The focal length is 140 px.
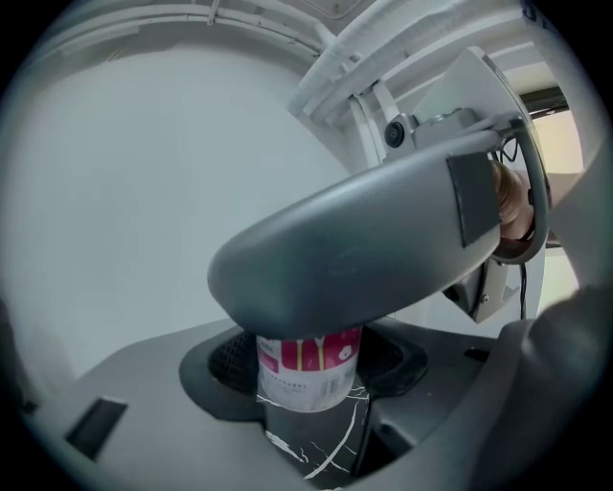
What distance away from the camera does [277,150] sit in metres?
0.777

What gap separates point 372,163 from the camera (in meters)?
0.766

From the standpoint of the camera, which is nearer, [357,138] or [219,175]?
[219,175]

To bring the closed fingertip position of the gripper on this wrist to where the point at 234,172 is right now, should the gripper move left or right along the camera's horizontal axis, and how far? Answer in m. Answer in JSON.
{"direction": "left", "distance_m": 0.365}

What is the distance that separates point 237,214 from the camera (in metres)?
0.643

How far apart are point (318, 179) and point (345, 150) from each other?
0.534 meters

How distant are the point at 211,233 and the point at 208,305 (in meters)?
0.320

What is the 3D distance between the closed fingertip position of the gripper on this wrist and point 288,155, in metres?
0.939

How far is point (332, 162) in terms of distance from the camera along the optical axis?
1037mm

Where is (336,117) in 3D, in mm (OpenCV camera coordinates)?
(268, -1105, 1012)

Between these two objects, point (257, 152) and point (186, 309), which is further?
point (257, 152)

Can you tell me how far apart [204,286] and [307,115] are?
4.467 ft

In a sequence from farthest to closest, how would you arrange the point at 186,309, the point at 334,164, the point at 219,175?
the point at 334,164 > the point at 219,175 > the point at 186,309

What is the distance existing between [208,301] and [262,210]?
0.504m

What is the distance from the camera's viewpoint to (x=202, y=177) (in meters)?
0.555

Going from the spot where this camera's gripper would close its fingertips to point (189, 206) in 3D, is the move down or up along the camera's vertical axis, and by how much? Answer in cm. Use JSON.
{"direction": "up", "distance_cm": 21.8}

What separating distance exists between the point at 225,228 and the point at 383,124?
3.505ft

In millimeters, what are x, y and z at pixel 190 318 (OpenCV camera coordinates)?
(-506, 327, 494)

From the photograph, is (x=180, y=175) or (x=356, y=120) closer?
(x=180, y=175)

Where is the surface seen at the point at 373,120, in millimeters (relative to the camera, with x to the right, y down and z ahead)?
(423, -782, 700)

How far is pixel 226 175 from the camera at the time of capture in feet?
2.026

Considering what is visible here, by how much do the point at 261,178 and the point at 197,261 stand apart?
20.07 inches

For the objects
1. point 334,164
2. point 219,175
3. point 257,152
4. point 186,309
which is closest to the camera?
point 186,309

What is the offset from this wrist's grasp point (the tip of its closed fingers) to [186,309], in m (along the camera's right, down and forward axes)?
(-0.524, 0.228, 0.381)

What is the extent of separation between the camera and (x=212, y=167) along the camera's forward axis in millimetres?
578

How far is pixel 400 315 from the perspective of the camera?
27.89 inches

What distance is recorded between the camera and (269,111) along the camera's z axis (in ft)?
2.478
